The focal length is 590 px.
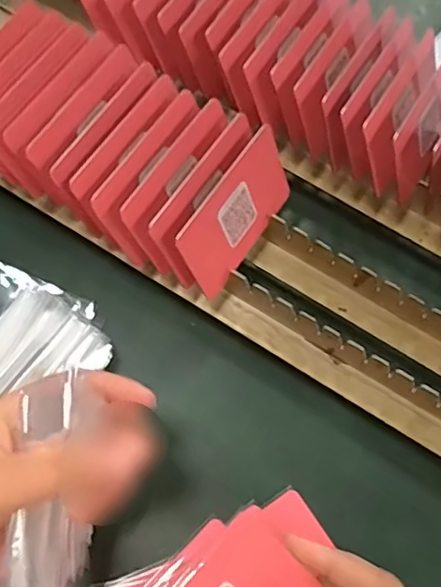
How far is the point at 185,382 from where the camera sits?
347 mm

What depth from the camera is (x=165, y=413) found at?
0.344m

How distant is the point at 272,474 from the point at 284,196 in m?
0.162

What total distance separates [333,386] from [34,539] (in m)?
0.174

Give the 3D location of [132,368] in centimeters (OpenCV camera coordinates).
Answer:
(-5.3, 4.5, 35.1)

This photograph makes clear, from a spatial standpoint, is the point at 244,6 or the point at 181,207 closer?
the point at 181,207

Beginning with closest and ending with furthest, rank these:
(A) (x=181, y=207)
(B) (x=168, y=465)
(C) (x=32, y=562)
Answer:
(C) (x=32, y=562) < (A) (x=181, y=207) < (B) (x=168, y=465)

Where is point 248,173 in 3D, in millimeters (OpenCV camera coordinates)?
(15, -62, 315)

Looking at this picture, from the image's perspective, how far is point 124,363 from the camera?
352mm

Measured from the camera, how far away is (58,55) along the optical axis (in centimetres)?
32.5

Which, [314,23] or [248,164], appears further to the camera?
[314,23]

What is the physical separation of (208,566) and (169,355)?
12.5 centimetres

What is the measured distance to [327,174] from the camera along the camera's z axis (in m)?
0.382

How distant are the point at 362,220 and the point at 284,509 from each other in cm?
19.4

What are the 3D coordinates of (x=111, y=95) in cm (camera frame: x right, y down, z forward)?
(-5.8, -10.5, 32.3)

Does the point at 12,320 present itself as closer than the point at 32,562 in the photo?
No

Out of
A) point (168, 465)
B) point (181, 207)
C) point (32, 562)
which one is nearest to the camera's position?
point (32, 562)

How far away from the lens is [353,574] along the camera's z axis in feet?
0.787

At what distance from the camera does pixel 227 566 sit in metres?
0.268

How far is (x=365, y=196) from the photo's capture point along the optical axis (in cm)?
37.7

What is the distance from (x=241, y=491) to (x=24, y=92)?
0.247 m

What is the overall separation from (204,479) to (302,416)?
68 mm

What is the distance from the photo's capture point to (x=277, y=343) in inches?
13.29
